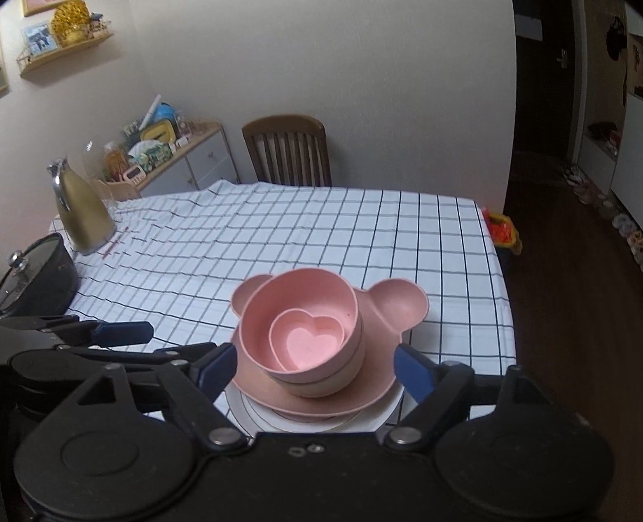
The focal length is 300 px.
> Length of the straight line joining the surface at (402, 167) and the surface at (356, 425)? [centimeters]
approximately 118.1 cm
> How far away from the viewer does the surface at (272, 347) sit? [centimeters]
approximately 29.5 cm
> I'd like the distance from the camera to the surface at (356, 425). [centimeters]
approximately 26.5 cm
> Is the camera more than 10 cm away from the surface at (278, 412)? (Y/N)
Y
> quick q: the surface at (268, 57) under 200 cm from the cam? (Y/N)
Y
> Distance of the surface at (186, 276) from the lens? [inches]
approximately 20.8 in
